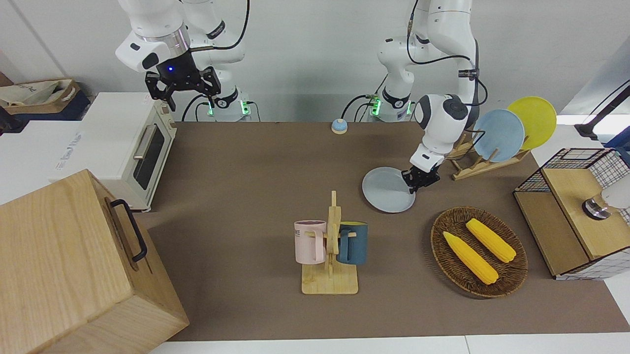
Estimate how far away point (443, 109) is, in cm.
78.9
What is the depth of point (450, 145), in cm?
84.5
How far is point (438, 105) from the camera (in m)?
0.82
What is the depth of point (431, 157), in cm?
86.6
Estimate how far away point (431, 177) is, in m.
1.00
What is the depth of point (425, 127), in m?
0.88
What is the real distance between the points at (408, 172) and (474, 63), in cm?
36.5
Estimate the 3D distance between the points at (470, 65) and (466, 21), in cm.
11.7
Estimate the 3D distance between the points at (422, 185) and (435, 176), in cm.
5.0
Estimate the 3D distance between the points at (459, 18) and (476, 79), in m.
0.18
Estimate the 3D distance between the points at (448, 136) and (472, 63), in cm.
22.9
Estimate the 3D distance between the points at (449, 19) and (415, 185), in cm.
49.3
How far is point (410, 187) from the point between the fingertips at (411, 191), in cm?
3.2
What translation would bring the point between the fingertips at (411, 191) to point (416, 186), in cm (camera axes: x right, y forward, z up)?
0.1, -4.3, 2.2
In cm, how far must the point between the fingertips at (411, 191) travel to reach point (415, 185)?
5.3
